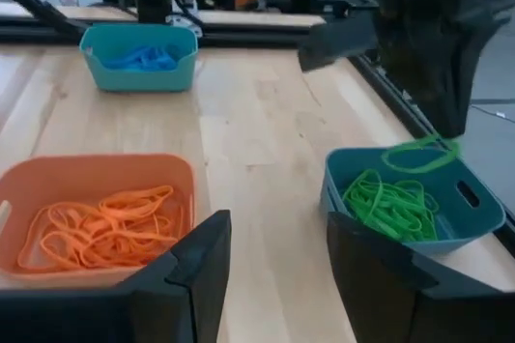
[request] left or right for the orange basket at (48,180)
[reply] left
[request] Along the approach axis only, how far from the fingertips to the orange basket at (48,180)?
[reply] ~0.158 m
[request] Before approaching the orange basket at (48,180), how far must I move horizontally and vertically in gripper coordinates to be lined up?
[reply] left by 0.188 m and down by 0.048 m
